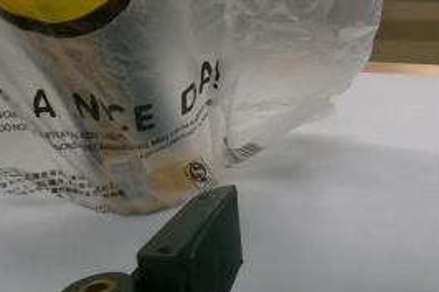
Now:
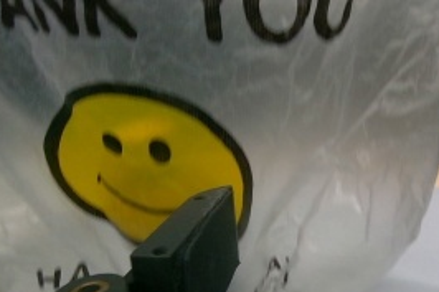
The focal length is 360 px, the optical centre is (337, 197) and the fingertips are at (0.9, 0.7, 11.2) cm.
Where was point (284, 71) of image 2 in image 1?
out of view
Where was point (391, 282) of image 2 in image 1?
[352, 146]
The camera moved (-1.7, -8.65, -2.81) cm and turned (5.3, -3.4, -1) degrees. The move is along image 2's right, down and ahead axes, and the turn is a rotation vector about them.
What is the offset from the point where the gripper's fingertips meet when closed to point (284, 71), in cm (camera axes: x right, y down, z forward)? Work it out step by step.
Match in image 1: out of view, so can't triangulate
Estimated depth: about 14.9 cm
Right of the camera = (x - centre x) * depth / focal length = (284 - 337) * 14.9 / 360 = -2.2 cm
Down from the camera = (y - centre y) * depth / focal length = (71 - 197) * 14.9 / 360 = -5.2 cm
Offset = (right, down, depth) - fingertips = (-2.2, -5.2, 14.9) - (0.9, 0.7, 11.2) = (-3.1, -5.9, 3.7) cm
Between the fingers? no
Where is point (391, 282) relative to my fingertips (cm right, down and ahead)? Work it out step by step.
Match in image 1: (352, 146)
Lens distortion: small
With the camera's turn undone = (352, 146) rotated by (-5.3, 3.4, 1) degrees = (374, 180)
Shift in y = 180 - 282 = -102 px
Pixels from centre = 180 - 197 = -17 px
Depth = (focal length * move down - pixels from centre * move ahead) / shift = (360 * (-8.65) - (-17) * (-2.81)) / (-102) = (-3114 - 47.77) / (-102) = -3161.77 / (-102) = 31.0 cm
Right of the camera = (x - centre x) * depth / focal length = (391 - 337) * 31.0 / 360 = 4.7 cm
Down from the camera = (y - centre y) * depth / focal length = (282 - 197) * 31.0 / 360 = 7.3 cm
Offset = (right, down, depth) - fingertips = (4.7, 7.3, 31.0) - (0.9, 0.7, 11.2) = (3.8, 6.6, 19.8) cm
Between the fingers? no
